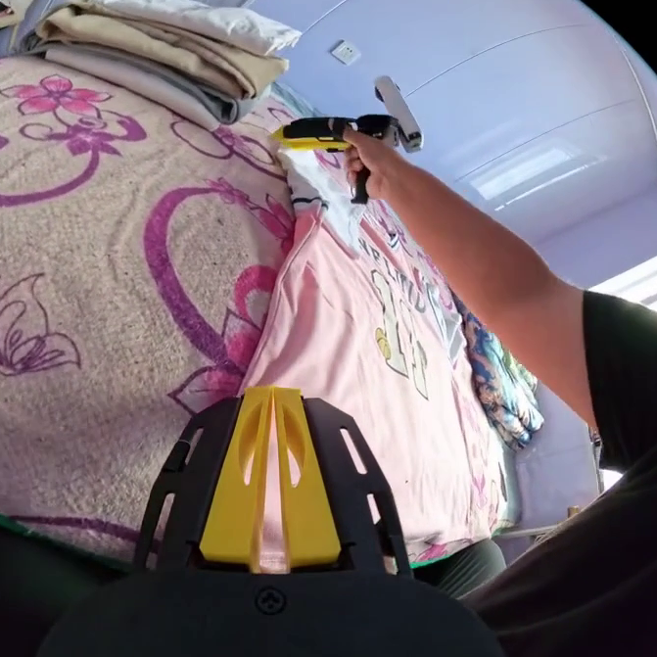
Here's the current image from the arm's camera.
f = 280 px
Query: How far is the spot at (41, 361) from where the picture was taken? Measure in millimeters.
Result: 93
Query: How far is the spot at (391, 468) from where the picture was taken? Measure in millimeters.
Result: 311
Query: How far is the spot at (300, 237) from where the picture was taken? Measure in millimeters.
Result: 372
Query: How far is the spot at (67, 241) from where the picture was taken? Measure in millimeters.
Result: 127
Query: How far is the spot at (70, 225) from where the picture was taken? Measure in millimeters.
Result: 133
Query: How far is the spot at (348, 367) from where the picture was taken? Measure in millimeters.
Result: 329
